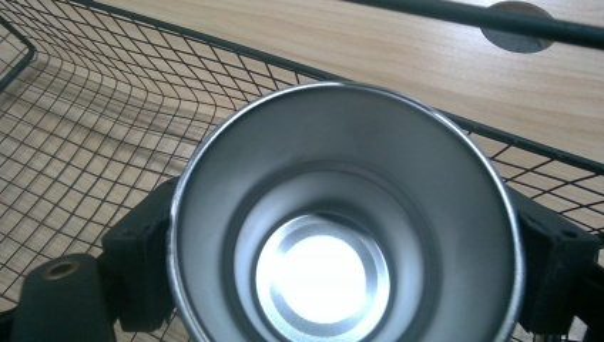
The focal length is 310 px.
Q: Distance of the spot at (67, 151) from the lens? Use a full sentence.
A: The spot at (67, 151) appears at a camera distance of 20.0cm.
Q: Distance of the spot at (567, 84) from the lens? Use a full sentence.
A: The spot at (567, 84) appears at a camera distance of 19.1cm.
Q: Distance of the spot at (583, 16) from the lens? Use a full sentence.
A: The spot at (583, 16) appears at a camera distance of 21.2cm.
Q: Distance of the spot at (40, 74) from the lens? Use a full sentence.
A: The spot at (40, 74) appears at a camera distance of 22.9cm.
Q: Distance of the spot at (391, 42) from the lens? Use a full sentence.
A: The spot at (391, 42) appears at a camera distance of 21.6cm.
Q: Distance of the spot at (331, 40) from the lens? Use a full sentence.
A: The spot at (331, 40) appears at a camera distance of 22.0cm.
